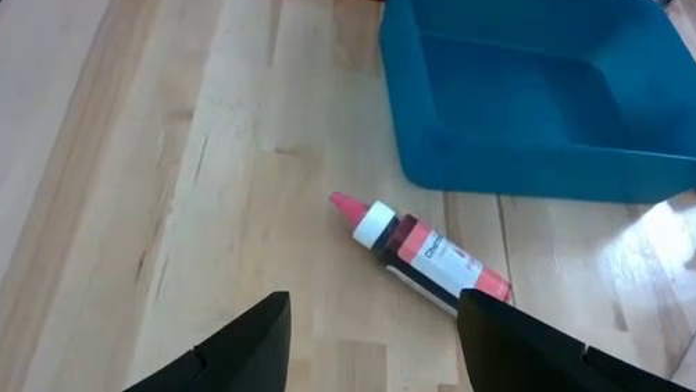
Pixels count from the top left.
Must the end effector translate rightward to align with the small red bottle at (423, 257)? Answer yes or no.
yes
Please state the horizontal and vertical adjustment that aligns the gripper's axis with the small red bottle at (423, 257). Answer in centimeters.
3.4 centimeters to the right; 4.3 centimeters down
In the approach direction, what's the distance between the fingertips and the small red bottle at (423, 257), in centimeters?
roughly 13.9 centimeters
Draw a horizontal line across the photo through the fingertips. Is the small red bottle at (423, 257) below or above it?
above
